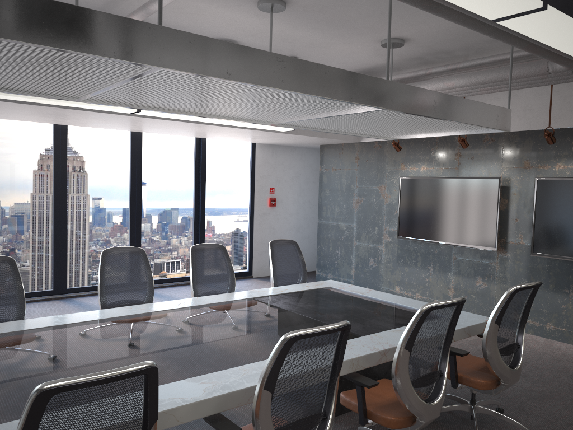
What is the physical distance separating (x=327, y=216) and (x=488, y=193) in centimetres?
321

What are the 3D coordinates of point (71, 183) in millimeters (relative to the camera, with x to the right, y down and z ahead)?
(-3214, -464, 7414)

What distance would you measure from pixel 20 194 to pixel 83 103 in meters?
3.15

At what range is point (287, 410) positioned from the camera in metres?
2.30

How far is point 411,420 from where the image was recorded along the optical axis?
2.88 metres

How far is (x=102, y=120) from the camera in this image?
21.0ft

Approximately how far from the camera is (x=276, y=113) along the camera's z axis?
3.82 meters

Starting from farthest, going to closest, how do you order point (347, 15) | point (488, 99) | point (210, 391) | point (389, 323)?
point (488, 99) → point (347, 15) → point (389, 323) → point (210, 391)

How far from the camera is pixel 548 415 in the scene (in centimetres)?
395

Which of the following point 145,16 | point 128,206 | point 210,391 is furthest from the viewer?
point 128,206

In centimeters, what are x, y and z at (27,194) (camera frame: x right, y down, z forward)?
(-368, -29, 705)

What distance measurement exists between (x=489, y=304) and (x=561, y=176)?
6.21 feet

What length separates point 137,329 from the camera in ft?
11.2

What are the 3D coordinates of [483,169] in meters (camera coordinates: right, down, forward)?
(2.65, -0.60, 6.66)

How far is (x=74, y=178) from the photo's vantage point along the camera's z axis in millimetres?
7432

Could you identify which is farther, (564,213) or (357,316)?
(564,213)

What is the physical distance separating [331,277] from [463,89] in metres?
4.69

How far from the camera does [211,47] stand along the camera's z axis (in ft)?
8.15

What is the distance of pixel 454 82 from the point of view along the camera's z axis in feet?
16.3

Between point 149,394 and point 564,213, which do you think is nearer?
point 149,394

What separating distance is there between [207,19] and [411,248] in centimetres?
456

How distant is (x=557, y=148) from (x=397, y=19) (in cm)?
273

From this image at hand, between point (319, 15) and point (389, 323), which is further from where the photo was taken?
point (319, 15)
